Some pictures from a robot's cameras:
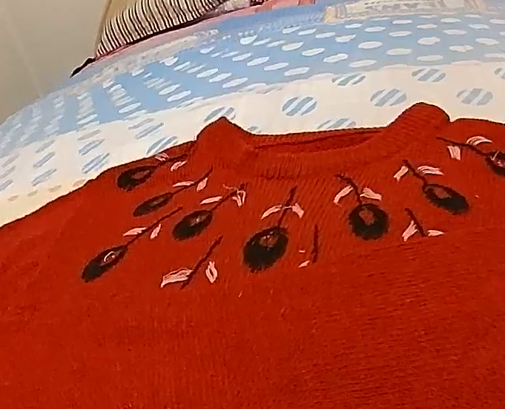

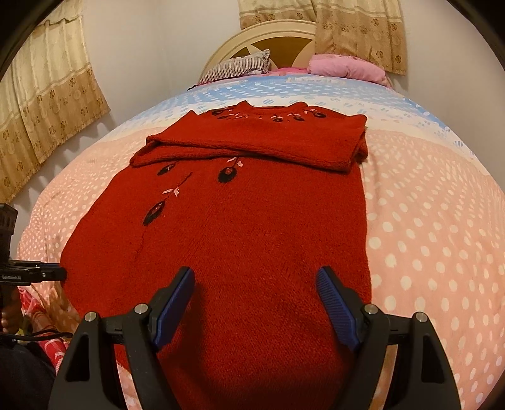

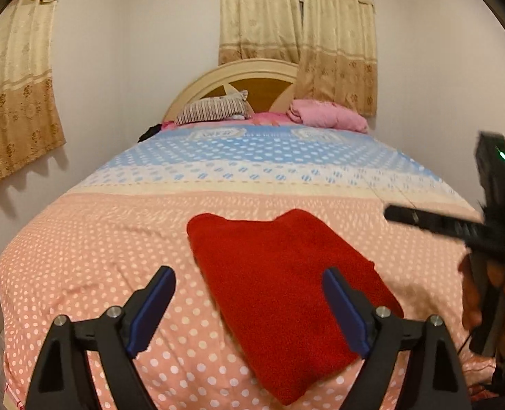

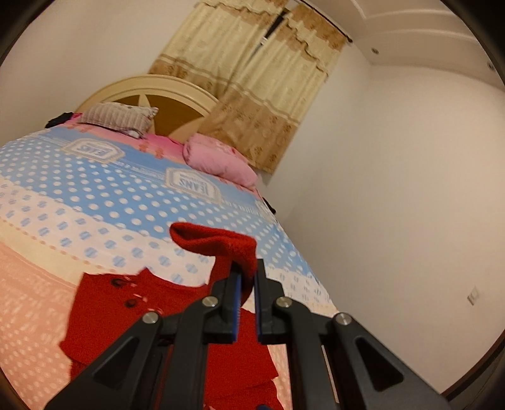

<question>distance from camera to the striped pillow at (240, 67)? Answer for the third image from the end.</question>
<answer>1273 mm</answer>
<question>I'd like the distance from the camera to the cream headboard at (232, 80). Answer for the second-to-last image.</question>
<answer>1645 mm</answer>
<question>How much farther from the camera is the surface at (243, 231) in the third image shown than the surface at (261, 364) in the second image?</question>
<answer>214 mm</answer>
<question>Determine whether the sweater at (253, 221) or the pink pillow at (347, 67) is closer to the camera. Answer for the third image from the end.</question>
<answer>the sweater</answer>
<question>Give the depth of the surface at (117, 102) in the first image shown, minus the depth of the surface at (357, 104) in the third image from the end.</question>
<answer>243 mm</answer>
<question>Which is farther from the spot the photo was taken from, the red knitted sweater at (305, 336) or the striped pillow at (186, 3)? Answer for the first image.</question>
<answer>the striped pillow</answer>
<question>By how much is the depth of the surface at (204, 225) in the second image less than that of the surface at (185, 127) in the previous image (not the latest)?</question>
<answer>1229 mm</answer>
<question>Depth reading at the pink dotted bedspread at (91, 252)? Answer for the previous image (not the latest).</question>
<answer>302 mm</answer>
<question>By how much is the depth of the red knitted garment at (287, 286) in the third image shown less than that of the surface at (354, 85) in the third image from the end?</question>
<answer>495 mm</answer>
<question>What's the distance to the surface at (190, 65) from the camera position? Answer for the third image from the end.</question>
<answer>1602 mm</answer>
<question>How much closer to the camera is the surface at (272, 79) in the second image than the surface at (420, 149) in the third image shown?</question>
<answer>723 mm</answer>
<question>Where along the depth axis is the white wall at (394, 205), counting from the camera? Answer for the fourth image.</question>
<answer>1115 mm</answer>
